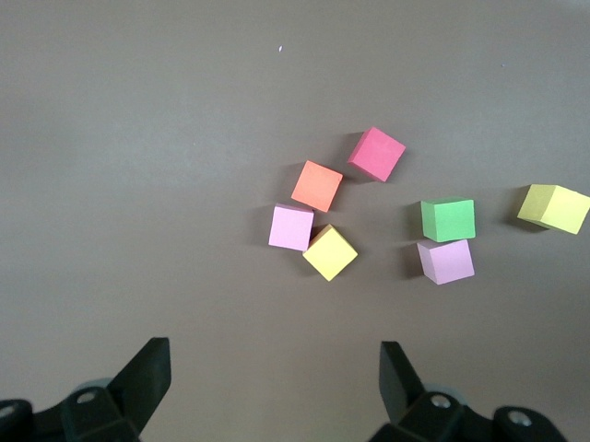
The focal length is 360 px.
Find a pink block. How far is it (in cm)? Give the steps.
Location: (375, 156)
Endpoints: (365, 172), (388, 135)
Size in the image = √((388 − 365)² + (172 − 135)²) = 44 px
Real size ≈ 6.4 cm
Depth = focal length × real size / size in the image = 360 × 6.4 / 44 = 52.4 cm
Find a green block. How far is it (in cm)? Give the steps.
Location: (447, 216)
Endpoints: (422, 221), (473, 217)
Size in the image = √((473 − 422)² + (221 − 217)²) = 51 px
Real size ≈ 7.8 cm
Depth = focal length × real size / size in the image = 360 × 7.8 / 51 = 55.1 cm
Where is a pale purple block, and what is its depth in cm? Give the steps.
Location: (447, 262)
Endpoints: (422, 264), (469, 253)
Size in the image = √((469 − 422)² + (264 − 253)²) = 48 px
Real size ≈ 7.3 cm
Depth = focal length × real size / size in the image = 360 × 7.3 / 48 = 54.8 cm
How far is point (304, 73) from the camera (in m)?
0.58
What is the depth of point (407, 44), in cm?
57.0
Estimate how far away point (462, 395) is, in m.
0.65
